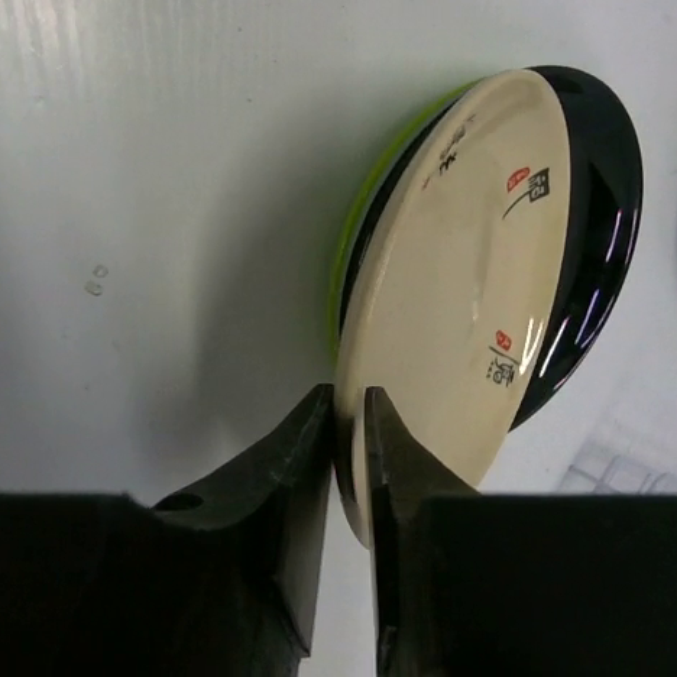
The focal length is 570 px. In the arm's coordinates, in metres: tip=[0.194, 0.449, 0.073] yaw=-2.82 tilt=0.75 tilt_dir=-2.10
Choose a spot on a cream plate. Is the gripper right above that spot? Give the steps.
Cream plate: at (452, 258)
Where the gripper would land: (259, 329)
Gap right in the image ≈ 0.065 m
Gap up in the image ≈ 0.019 m
Image right, in the arm's axes = (cos(yaw), sin(yaw)) = (cos(-2.82), sin(-2.82)) = (-0.949, -0.316)
Image up, in the arm's axes = (-sin(yaw), cos(yaw)) = (0.316, -0.949)
Move = gap right × image right + gap up × image up = 0.065 × (-0.949, -0.316) + 0.019 × (0.316, -0.949) = (-0.056, -0.039) m
Target = tip + move = (0.194, 0.449) + (-0.056, -0.039) = (0.138, 0.410) m
Length of the move = √((-0.056)² + (-0.039)²) = 0.068 m
Lined up (within 0.02 m)? 0.068 ≥ 0.02, so no
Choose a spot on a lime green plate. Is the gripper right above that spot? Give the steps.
Lime green plate: at (379, 171)
Where the gripper would land: (259, 329)
Gap right in the image ≈ 0.042 m
Gap up in the image ≈ 0.049 m
Image right, in the arm's axes = (cos(yaw), sin(yaw)) = (cos(-2.82), sin(-2.82)) = (-0.949, -0.316)
Image up, in the arm's axes = (-sin(yaw), cos(yaw)) = (0.316, -0.949)
Move = gap right × image right + gap up × image up = 0.042 × (-0.949, -0.316) + 0.049 × (0.316, -0.949) = (-0.024, -0.060) m
Target = tip + move = (0.194, 0.449) + (-0.024, -0.060) = (0.170, 0.389) m
Length of the move = √((-0.024)² + (-0.060)²) = 0.065 m
Lined up (within 0.02 m)? 0.065 ≥ 0.02, so no
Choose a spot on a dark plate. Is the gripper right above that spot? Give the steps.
Dark plate: at (603, 201)
Where the gripper would land: (259, 329)
Gap right in the image ≈ 0.145 m
Gap up in the image ≈ 0.032 m
Image right, in the arm's axes = (cos(yaw), sin(yaw)) = (cos(-2.82), sin(-2.82)) = (-0.949, -0.316)
Image up, in the arm's axes = (-sin(yaw), cos(yaw)) = (0.316, -0.949)
Move = gap right × image right + gap up × image up = 0.145 × (-0.949, -0.316) + 0.032 × (0.316, -0.949) = (-0.127, -0.076) m
Target = tip + move = (0.194, 0.449) + (-0.127, -0.076) = (0.067, 0.373) m
Length of the move = √((-0.127)² + (-0.076)²) = 0.148 m
Lined up (within 0.02 m)? 0.148 ≥ 0.02, so no
